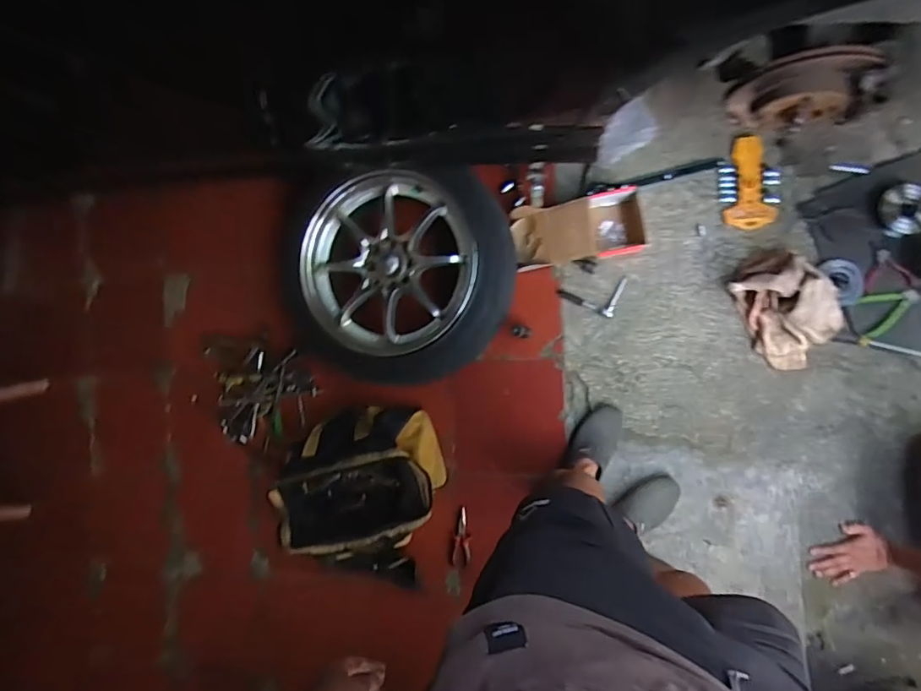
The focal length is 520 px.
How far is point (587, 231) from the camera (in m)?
1.221
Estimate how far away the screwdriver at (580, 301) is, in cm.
132.7
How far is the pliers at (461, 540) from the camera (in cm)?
139.8
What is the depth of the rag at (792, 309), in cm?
120.6
